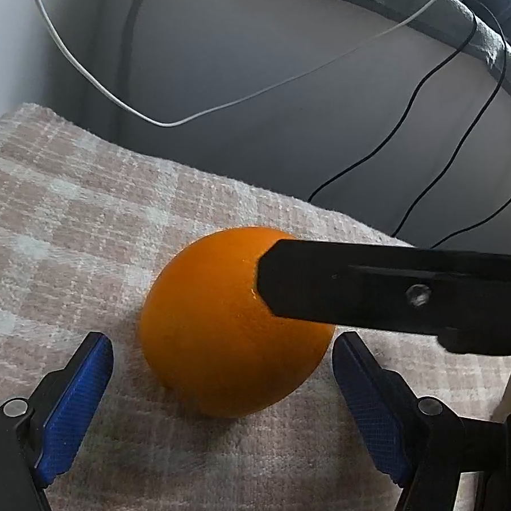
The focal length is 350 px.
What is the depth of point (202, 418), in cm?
12.3
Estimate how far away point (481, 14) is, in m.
0.238
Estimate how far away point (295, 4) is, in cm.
24.9
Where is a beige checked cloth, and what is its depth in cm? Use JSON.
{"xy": [45, 239], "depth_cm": 14.5}
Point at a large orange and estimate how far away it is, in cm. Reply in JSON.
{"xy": [212, 339], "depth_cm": 9.5}
